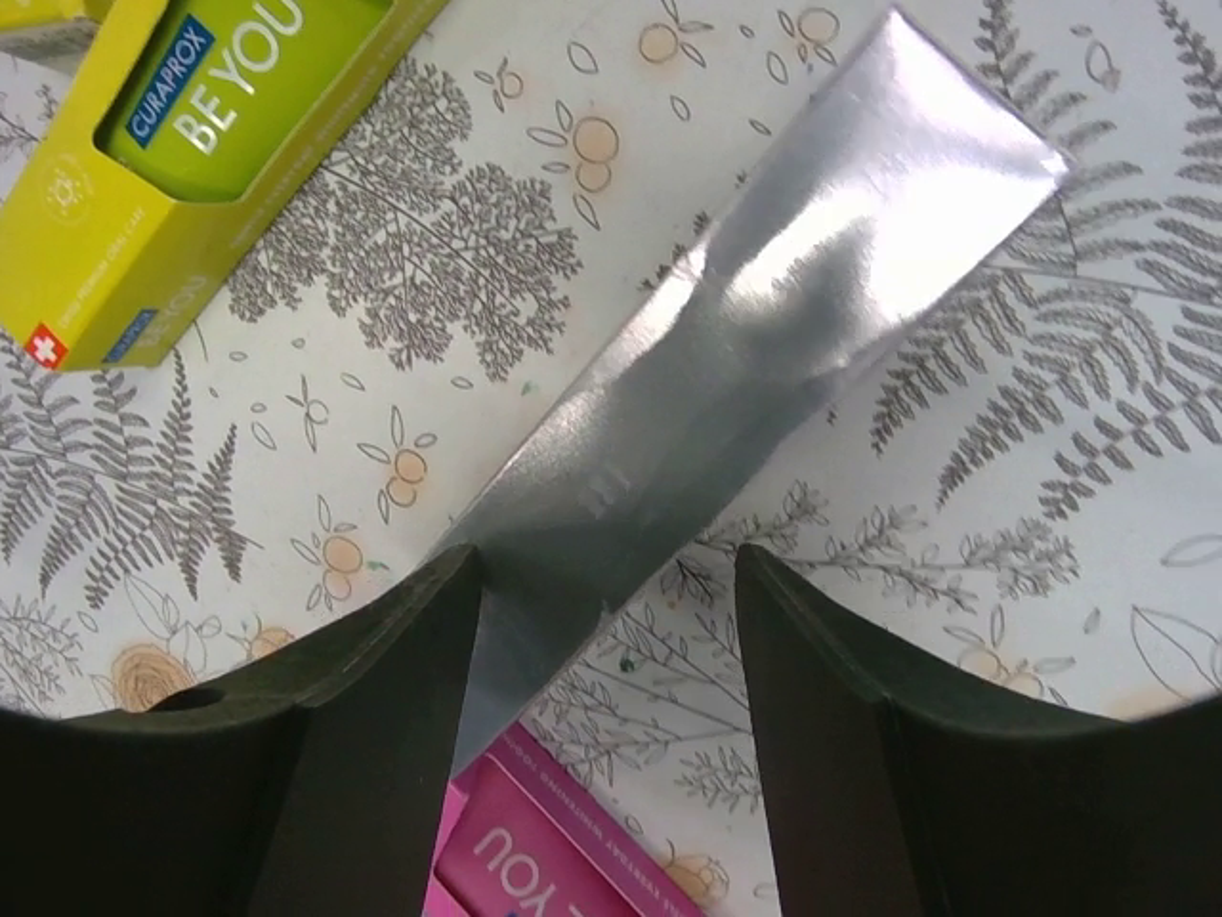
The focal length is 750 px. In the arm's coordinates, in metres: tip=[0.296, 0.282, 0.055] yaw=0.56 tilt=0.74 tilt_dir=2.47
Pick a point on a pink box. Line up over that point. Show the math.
Pink box: at (527, 845)
Going straight down, the gripper lands at: (604, 563)
Error right in the image ≈ -0.028 m
Error up in the image ≈ -0.085 m
Image right, in the arm's axes = (cos(yaw), sin(yaw)) = (cos(0.56), sin(0.56)) = (0.847, 0.531)
Image up, in the arm's axes = (-sin(yaw), cos(yaw)) = (-0.531, 0.847)
Move = error right · image right + error up · image up = -0.028 · (0.847, 0.531) + (-0.085) · (-0.531, 0.847) = (0.021, -0.087) m
New position = tip + move = (0.296, 0.282) + (0.021, -0.087) = (0.317, 0.195) m
Distance to move = √(0.021² + (-0.087)²) = 0.089 m
Lined up before the move (within 0.02 m)? 0.089 ≥ 0.02, so no
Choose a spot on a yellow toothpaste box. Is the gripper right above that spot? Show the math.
Yellow toothpaste box: at (111, 258)
Going straight down, the gripper lands at: (604, 563)
Error right in the image ≈ -0.123 m
Error up in the image ≈ 0.063 m
Image right, in the arm's axes = (cos(yaw), sin(yaw)) = (cos(0.56), sin(0.56)) = (0.847, 0.531)
Image up, in the arm's axes = (-sin(yaw), cos(yaw)) = (-0.531, 0.847)
Move = error right · image right + error up · image up = -0.123 · (0.847, 0.531) + 0.063 · (-0.531, 0.847) = (-0.138, -0.012) m
New position = tip + move = (0.296, 0.282) + (-0.138, -0.012) = (0.158, 0.270) m
Distance to move = √((-0.138)² + (-0.012)²) = 0.139 m
Lined up (within 0.02 m)? 0.139 ≥ 0.02, so no
